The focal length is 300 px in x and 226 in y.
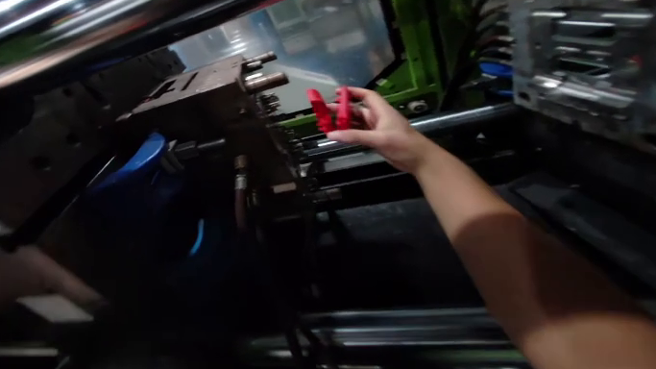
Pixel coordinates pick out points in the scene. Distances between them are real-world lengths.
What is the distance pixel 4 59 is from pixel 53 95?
0.139 m

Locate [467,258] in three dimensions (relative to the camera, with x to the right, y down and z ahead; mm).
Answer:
(127, 92, 423)

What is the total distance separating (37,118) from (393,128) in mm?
402

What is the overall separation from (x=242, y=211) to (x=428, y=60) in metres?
1.052

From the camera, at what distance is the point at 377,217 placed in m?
1.188

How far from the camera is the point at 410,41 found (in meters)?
1.069

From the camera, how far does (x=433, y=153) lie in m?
0.400

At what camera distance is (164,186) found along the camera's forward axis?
1.149 ft

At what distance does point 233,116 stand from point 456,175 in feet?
0.853

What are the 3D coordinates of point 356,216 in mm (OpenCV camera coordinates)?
(76, 132, 1194)

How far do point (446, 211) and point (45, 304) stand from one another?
1.501 feet

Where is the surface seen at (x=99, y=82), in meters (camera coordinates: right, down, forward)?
(-0.309, -0.184, 0.328)

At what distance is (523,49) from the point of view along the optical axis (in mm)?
644

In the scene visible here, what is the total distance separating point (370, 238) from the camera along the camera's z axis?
1.137 meters

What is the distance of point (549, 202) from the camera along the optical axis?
1102 millimetres

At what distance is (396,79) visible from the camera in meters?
1.185

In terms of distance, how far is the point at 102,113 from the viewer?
33.0 cm
